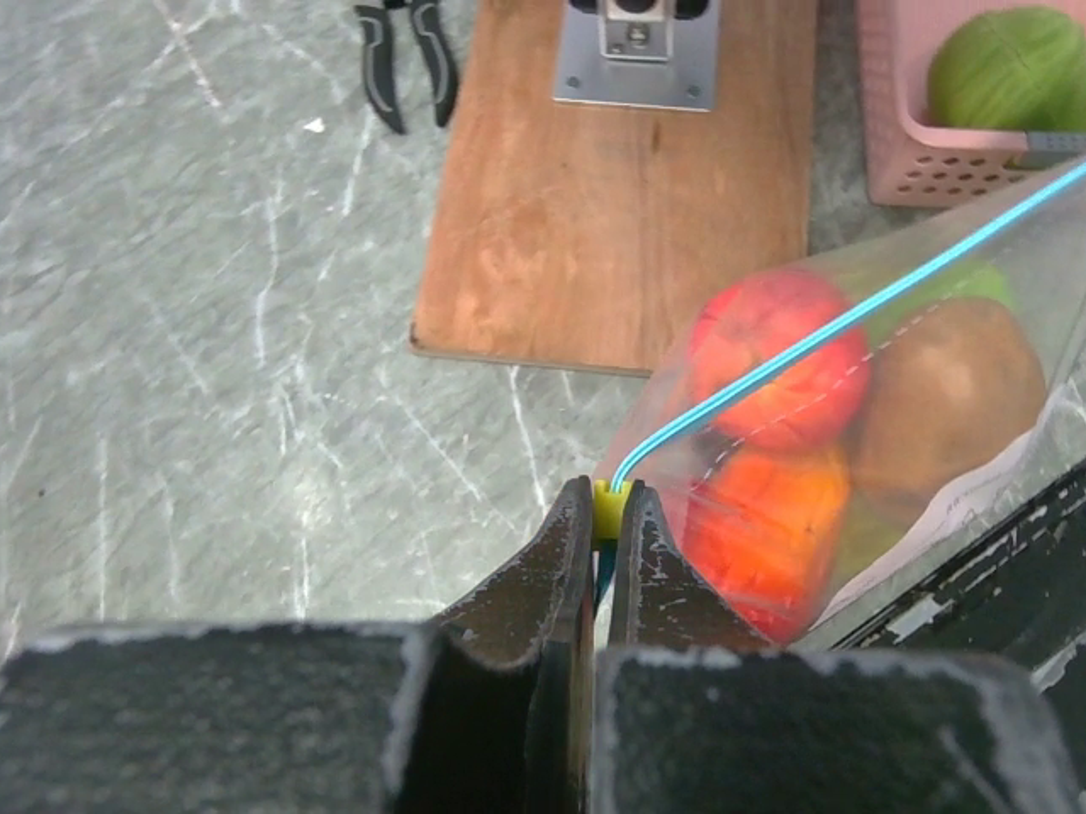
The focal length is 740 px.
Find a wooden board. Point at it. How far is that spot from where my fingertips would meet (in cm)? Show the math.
Where the fingertips would meet: pixel (617, 497), depth ≈ 14.9 cm
Wooden board: pixel (616, 207), depth ≈ 43.3 cm
Forward = object depth - fingertip depth = 43.3 - 14.9 = 28.4 cm
Right of the fingertips ≈ -1.2 cm
Down from the fingertips ≈ -13.8 cm
Total distance = sqrt(forward^2 + right^2 + down^2) = sqrt(28.4^2 + (-1.2)^2 + (-13.8)^2) = 31.6 cm
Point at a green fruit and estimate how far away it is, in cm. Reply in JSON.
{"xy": [1017, 66], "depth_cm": 37.5}
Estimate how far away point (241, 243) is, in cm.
43.8
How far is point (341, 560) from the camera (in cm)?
38.8
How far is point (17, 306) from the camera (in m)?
0.425
